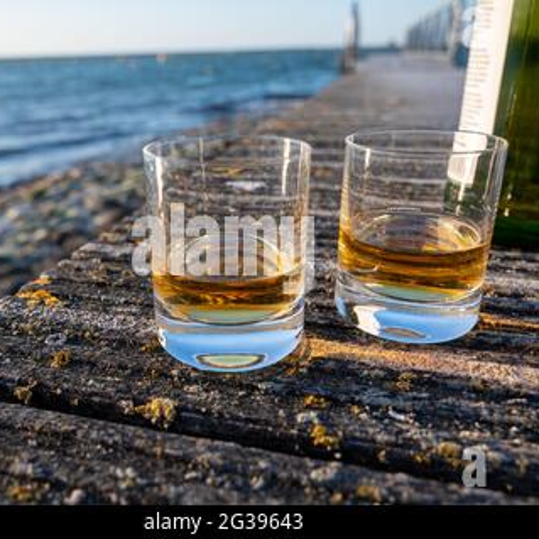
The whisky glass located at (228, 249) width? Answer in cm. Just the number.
6.8
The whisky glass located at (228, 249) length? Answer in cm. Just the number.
10.4
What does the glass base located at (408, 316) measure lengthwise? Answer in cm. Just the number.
6.5
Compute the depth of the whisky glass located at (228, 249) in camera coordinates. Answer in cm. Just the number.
31.5
